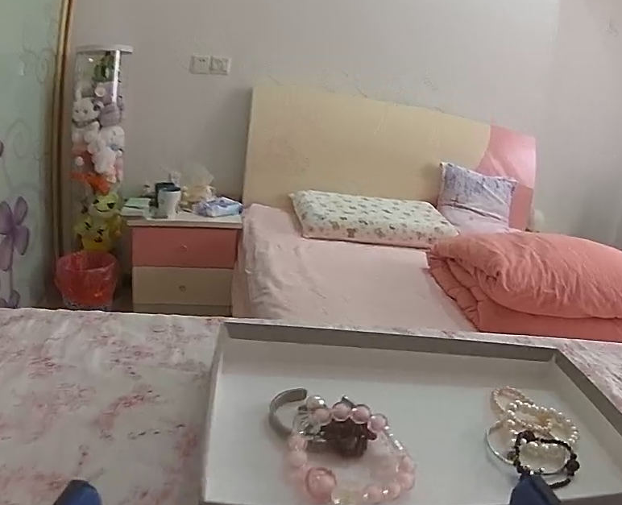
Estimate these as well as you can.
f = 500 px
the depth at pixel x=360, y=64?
About 224.1 cm.
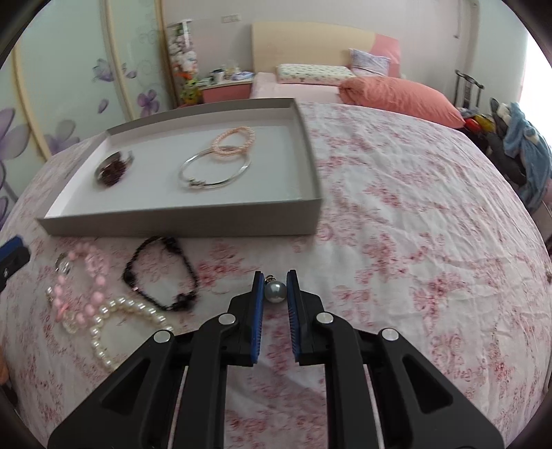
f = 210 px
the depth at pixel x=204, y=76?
About 168.4 cm.
